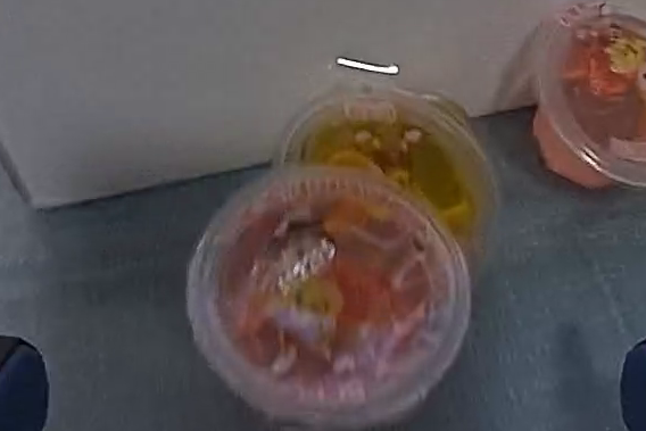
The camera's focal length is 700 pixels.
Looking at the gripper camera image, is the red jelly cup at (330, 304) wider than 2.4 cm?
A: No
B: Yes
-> B: Yes
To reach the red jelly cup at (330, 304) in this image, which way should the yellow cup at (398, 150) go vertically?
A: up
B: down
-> B: down
